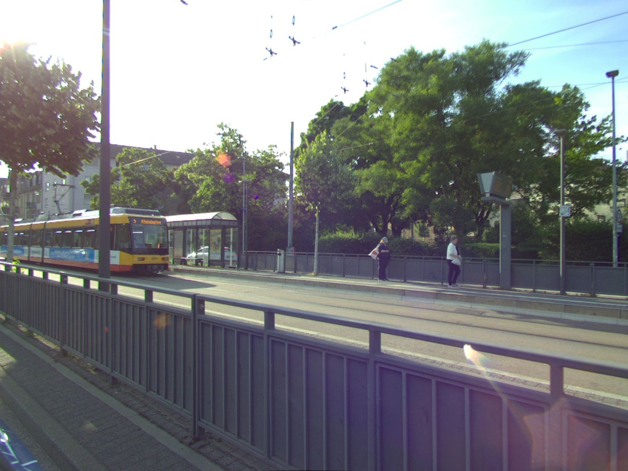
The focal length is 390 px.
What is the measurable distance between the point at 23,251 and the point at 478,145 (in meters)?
32.1

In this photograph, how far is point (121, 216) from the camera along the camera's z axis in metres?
18.3

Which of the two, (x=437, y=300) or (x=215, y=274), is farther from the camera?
(x=215, y=274)

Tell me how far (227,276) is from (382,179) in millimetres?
11020

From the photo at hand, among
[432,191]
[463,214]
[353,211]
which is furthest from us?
[353,211]

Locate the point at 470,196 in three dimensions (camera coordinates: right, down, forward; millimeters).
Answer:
(9481, -2345, 23989)

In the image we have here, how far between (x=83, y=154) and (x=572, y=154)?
121ft

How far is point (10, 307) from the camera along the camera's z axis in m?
6.13

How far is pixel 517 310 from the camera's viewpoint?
9.48 metres

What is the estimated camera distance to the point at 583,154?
3289cm

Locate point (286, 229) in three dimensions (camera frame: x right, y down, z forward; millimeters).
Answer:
(-2413, -491, 34399)

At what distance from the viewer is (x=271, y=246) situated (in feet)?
105

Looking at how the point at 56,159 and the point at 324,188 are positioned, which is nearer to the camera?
the point at 56,159

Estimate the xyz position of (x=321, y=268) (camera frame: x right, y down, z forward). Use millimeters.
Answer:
(312, 1402, 17269)

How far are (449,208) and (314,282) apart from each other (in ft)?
32.9

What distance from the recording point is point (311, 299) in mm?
11535

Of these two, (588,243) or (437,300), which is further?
(588,243)

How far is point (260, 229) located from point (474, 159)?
17764mm

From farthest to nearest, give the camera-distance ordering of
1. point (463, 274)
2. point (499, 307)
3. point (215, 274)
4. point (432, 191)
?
1. point (432, 191)
2. point (215, 274)
3. point (463, 274)
4. point (499, 307)

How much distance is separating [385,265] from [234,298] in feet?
19.6

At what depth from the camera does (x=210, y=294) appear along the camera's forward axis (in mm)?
12474

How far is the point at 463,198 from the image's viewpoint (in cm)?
2089

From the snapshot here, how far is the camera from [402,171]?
2483cm
